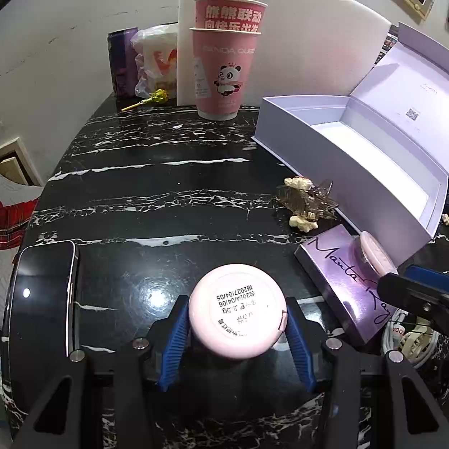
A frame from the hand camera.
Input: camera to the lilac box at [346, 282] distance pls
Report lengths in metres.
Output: roughly 0.145 metres
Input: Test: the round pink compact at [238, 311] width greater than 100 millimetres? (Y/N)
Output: N
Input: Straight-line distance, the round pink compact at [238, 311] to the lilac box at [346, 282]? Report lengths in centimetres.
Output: roughly 9.2 centimetres
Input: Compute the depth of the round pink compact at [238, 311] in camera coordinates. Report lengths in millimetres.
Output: roughly 101 millimetres
